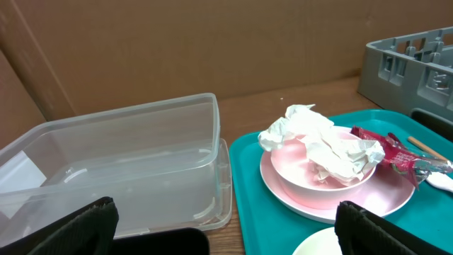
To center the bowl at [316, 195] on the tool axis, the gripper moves 9.4cm right and 9.6cm down.
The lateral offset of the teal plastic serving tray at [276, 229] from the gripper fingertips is 5.7cm right.
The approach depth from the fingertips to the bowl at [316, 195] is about 11.4cm.
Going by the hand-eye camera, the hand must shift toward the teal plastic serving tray down.
